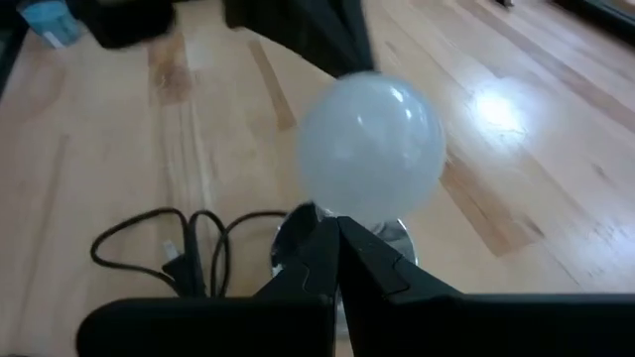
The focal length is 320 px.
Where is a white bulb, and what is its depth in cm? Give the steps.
Position in the image: (371, 139)
Edge pixels: (324, 208), (418, 93)
Apparent size = √((418 − 324)² + (208 − 93)²) = 149 px
True size ≈ 5.7 cm
Distance = focal length × true size / apparent size = 320 × 5.7 / 149 = 12.2 cm
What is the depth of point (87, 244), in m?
0.240
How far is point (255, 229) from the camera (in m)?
0.245
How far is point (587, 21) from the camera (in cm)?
42.3
